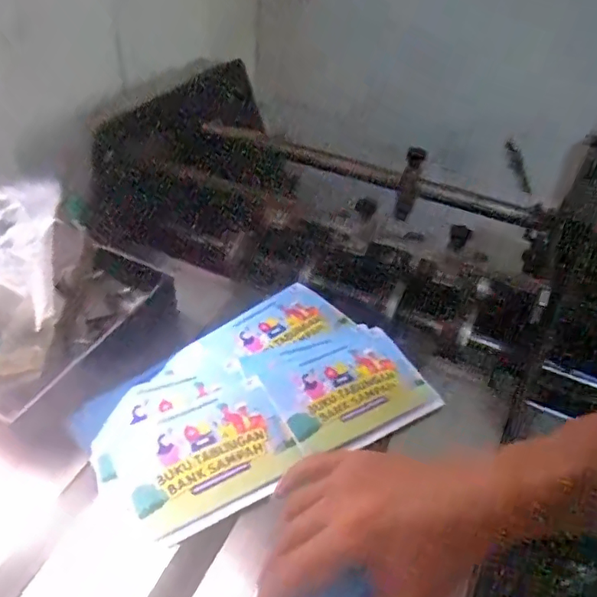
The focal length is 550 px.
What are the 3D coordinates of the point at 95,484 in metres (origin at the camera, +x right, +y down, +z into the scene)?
(-0.177, 0.162, 0.475)

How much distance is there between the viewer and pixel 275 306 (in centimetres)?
65.0

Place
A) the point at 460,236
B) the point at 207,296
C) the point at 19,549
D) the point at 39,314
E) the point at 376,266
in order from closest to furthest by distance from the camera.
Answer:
1. the point at 19,549
2. the point at 39,314
3. the point at 460,236
4. the point at 376,266
5. the point at 207,296

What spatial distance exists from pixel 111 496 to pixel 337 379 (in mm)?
238

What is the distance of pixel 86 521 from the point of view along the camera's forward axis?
18.08 inches

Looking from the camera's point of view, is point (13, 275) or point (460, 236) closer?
point (13, 275)

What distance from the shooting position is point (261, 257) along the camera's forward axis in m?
0.721

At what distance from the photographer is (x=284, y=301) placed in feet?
2.144

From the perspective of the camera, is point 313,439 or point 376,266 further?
point 376,266

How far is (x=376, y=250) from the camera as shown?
0.638m

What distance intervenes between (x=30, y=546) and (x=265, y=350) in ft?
0.910

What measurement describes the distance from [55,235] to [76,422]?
0.196 m

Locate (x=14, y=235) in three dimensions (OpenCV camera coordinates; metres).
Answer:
(-0.282, -0.063, 0.543)

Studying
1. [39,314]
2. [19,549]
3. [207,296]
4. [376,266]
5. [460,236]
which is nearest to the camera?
[19,549]

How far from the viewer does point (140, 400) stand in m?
0.528

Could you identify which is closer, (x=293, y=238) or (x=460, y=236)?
(x=460, y=236)

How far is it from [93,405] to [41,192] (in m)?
0.244

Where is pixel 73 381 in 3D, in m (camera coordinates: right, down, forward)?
(-0.215, 0.080, 0.523)

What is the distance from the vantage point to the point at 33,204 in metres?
0.574

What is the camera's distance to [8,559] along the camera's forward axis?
17.69 inches

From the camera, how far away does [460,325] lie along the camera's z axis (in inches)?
25.39

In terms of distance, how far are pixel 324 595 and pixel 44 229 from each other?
452 mm

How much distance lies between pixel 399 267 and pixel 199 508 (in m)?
0.344
